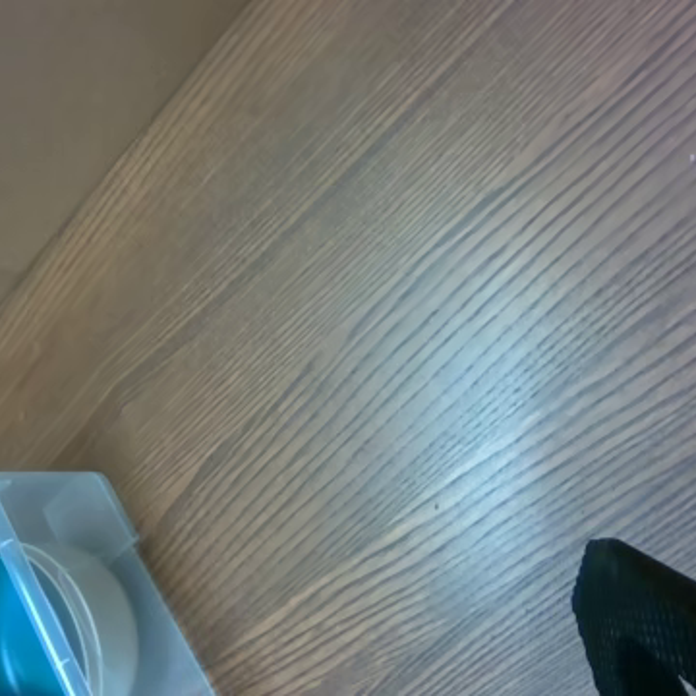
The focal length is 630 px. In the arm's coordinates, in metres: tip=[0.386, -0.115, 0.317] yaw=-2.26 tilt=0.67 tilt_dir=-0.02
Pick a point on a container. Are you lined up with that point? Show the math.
Container: pixel (45, 521)
Spot straight below the gripper: (501, 441)
Error right in the picture ≈ -0.332 m
Error up in the picture ≈ -0.073 m
Picture right, in the arm's axes = (cos(yaw), sin(yaw)) = (cos(-2.26), sin(-2.26)) = (-0.636, -0.772)
Picture up, in the arm's axes = (-sin(yaw), cos(yaw)) = (0.772, -0.636)
Move = error right * picture right + error up * picture up = -0.332 * (-0.636, -0.772) + (-0.073) * (0.772, -0.636) = (0.155, 0.303) m
Target = tip + move = (0.386, -0.115) + (0.155, 0.303) = (0.541, 0.188) m
Distance to move = sqrt(0.155^2 + 0.303^2) = 0.340 m
Lined up (within 0.02 m)? 0.340 >= 0.02, so no
